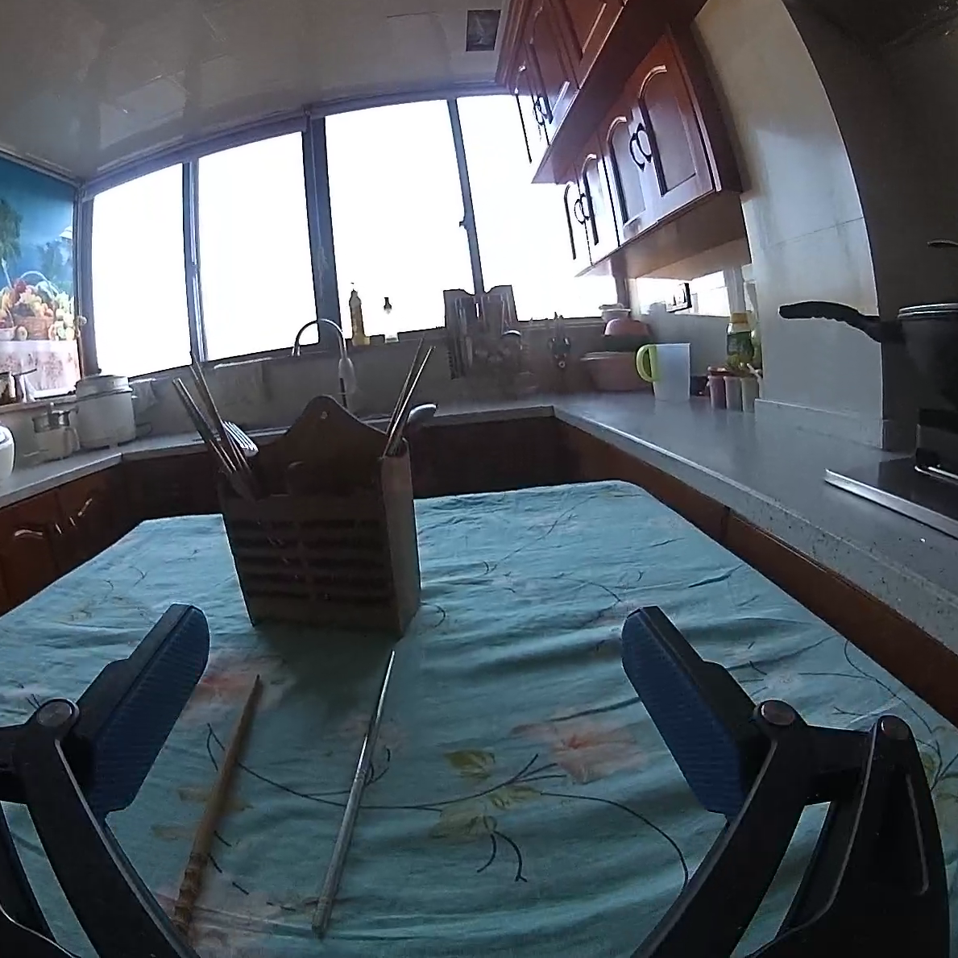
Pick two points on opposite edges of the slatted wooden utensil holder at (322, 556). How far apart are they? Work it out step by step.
Actual size: about 12.6 cm
Edge pixels: (312, 471), (342, 626)
Size in the image = sqrt((342 - 312)^2 + (626 - 471)^2) = 158 px
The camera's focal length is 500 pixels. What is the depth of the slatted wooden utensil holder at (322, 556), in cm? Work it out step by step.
Distance = focal length * actual size / size in the image = 500 * 12.6 / 158 = 39.9 cm
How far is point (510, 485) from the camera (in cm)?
143.3
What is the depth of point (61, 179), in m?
1.805
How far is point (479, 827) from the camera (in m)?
0.180
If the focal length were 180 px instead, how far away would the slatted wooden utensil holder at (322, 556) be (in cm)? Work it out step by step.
Distance = focal length * actual size / size in the image = 180 * 12.6 / 158 = 14.4 cm
